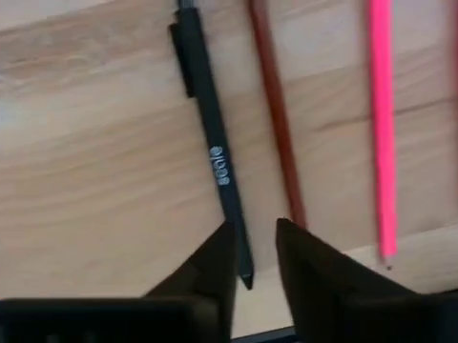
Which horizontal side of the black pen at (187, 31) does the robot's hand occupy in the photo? right
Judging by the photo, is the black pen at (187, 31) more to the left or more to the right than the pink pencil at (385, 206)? left
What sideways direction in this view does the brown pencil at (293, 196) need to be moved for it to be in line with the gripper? left
